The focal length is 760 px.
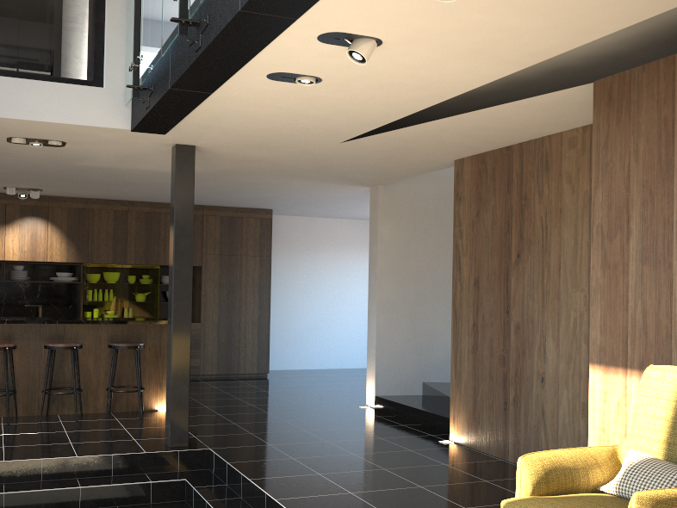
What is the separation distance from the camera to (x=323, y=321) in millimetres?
13553

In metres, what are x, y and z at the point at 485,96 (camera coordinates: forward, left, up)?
(6.29, -1.18, 1.27)

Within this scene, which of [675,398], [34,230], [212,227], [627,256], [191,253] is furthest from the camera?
[212,227]

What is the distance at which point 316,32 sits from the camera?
379 centimetres

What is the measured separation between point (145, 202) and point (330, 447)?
596cm

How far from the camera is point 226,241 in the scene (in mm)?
11956

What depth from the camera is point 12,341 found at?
7.95 metres

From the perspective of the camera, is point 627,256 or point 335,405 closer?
point 627,256

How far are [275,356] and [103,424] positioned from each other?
18.5 feet

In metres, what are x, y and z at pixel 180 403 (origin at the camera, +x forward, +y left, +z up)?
(6.68, 1.40, -1.33)

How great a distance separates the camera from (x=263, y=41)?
3.89 m

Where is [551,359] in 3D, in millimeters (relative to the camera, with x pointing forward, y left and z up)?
(6068, -1670, -830)

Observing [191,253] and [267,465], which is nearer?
[267,465]

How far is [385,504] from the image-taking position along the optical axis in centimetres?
509

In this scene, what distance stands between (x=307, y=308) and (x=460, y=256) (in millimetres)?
6451

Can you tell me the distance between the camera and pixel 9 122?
19.5ft

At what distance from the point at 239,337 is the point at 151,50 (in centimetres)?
738

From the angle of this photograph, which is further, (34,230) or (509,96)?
(34,230)

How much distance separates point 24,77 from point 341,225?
8.29 meters

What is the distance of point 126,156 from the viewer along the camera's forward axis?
7.44 m

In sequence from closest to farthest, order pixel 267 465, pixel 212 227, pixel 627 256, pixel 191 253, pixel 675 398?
1. pixel 675 398
2. pixel 627 256
3. pixel 267 465
4. pixel 191 253
5. pixel 212 227

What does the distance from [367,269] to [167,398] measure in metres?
7.57

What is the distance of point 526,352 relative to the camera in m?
6.34
